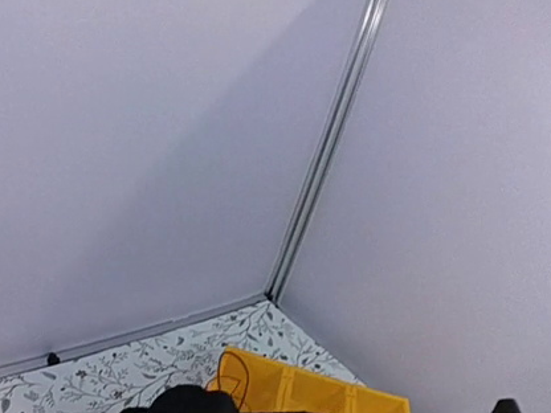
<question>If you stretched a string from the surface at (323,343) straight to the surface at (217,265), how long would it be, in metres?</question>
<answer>0.329 metres.</answer>
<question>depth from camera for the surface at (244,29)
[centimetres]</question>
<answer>68.3 centimetres.</answer>
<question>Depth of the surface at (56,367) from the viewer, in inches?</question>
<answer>26.8 inches.</answer>
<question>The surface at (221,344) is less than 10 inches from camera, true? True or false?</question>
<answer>False.</answer>
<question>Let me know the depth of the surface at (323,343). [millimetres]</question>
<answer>1037 millimetres.</answer>
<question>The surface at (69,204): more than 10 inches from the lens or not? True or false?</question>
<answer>True.</answer>
